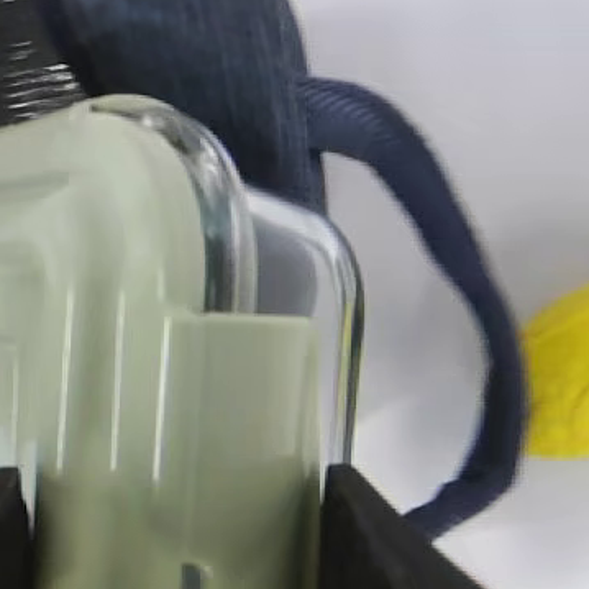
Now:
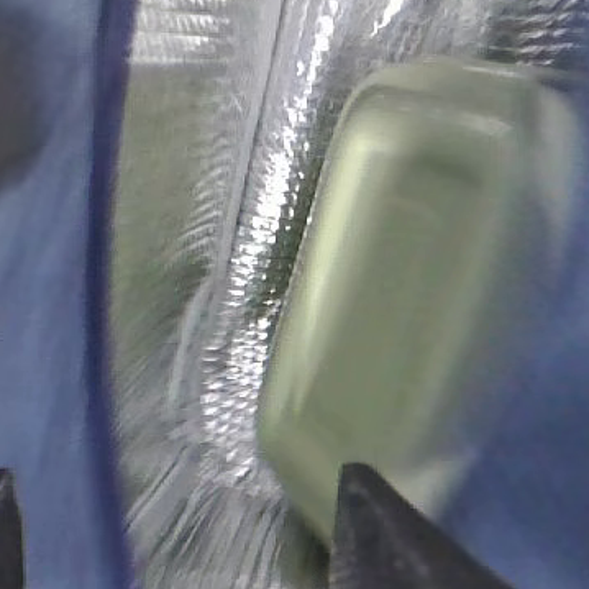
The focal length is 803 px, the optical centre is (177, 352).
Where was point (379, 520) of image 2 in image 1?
on the gripper
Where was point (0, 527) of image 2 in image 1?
on the gripper
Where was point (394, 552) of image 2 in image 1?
on the gripper
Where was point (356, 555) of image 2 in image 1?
on the gripper
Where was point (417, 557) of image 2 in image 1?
on the gripper
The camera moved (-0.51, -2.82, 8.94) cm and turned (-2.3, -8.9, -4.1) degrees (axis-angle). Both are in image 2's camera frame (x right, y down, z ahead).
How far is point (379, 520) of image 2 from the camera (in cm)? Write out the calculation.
Match in image 1: it moves with the camera, so can't triangulate
Depth ≈ 10.0 cm
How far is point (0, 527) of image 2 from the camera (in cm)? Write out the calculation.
Match in image 1: it moves with the camera, so can't triangulate
Depth ≈ 10.6 cm
